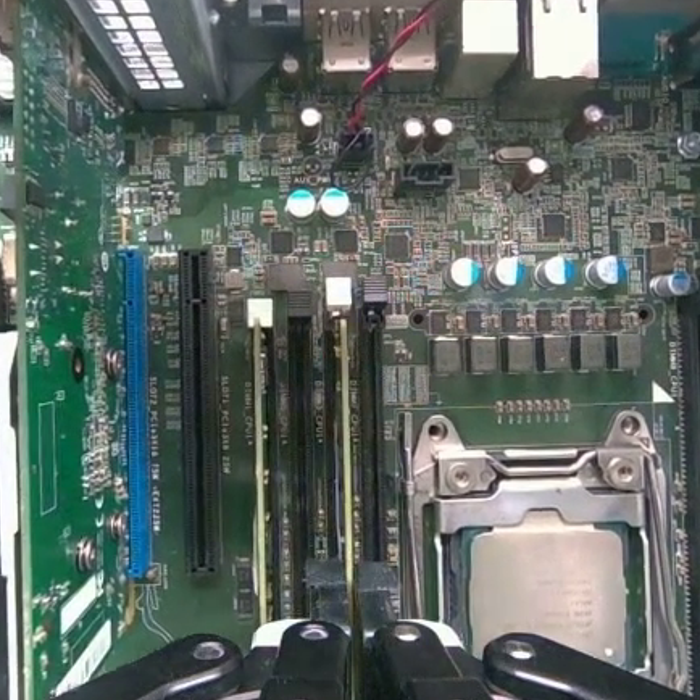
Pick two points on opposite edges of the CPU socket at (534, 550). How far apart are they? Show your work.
Real span ≈ 7.6 cm
Edge pixels: (408, 553), (669, 548)
Apparent span = √((669 − 408)² + (553 − 548)²) = 261 px
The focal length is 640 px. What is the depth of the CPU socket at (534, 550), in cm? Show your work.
Depth = focal length × real span ÷ apparent span = 640 × 7.6 ÷ 261 = 18.6 cm
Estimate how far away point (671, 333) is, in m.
0.186
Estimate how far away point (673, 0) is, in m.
0.168
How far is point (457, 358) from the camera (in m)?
0.182
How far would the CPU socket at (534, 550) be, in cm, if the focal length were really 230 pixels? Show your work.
Depth = focal length × real span ÷ apparent span = 230 × 7.6 ÷ 261 = 6.7 cm
